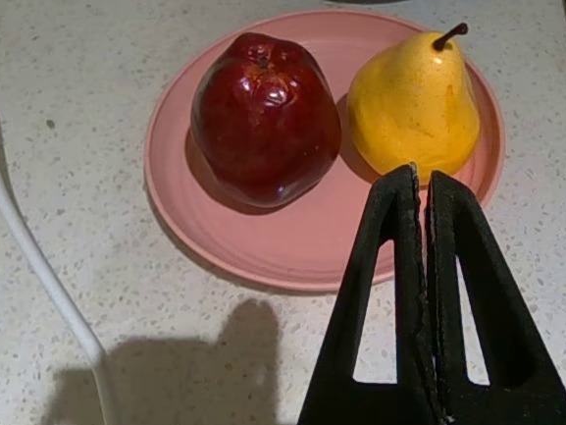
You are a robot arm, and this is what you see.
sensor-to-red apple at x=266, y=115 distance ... 266 mm.
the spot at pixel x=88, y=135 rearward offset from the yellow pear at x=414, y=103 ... 83 mm.
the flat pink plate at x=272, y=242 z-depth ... 306 mm.
